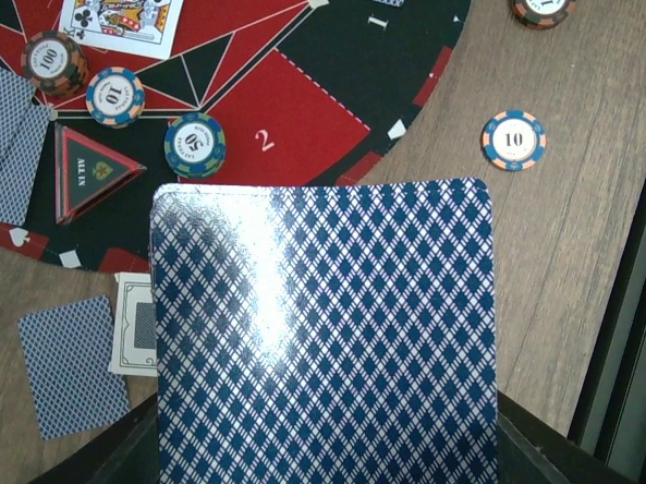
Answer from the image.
**please estimate depth for the card box @ x=136, y=323**
About 26.9 centimetres.

**which one closer to camera, the spot at pixel x=427, y=313 or the loose face-down card @ x=71, y=366?**
The spot at pixel x=427, y=313.

**distance camera the all-in triangle @ x=93, y=170**
About 29.2 centimetres.

